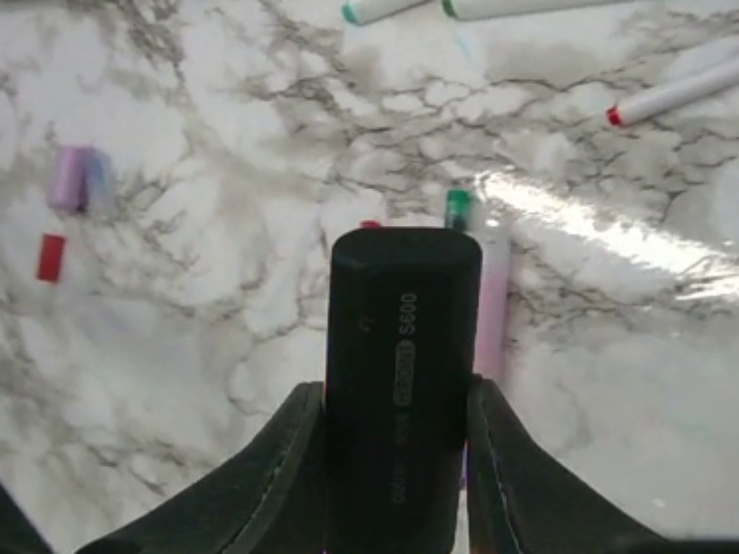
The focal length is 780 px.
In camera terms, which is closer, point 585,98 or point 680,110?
point 680,110

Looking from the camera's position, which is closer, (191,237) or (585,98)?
(585,98)

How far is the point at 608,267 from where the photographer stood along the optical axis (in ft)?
0.953

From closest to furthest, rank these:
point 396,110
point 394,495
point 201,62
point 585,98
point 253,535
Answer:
point 253,535
point 394,495
point 585,98
point 396,110
point 201,62

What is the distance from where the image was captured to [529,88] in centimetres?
32.6

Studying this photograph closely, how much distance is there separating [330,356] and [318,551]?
0.110 feet

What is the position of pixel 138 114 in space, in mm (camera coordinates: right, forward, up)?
(-142, 496, 100)

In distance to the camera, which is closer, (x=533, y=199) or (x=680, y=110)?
(x=680, y=110)

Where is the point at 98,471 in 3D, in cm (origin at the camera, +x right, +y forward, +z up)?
(-15.6, 46.0, -11.3)

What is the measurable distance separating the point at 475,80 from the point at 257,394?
7.24 inches

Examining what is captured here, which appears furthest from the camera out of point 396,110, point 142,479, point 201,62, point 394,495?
point 201,62

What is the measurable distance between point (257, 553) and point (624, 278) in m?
0.236

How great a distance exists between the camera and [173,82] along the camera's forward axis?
480mm

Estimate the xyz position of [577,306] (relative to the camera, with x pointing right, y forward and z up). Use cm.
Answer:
(8.0, 29.6, -1.2)

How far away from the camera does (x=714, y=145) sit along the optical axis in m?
0.274

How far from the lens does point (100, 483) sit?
1.498 feet

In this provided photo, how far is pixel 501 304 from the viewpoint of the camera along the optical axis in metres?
0.307

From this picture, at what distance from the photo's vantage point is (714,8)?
28.3 centimetres

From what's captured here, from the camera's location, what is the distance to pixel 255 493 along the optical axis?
9.2 centimetres

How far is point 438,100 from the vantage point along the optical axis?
35.5cm

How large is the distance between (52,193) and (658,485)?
1.327 ft

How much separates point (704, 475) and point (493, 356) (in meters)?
0.089

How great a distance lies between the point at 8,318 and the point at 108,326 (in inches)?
4.51
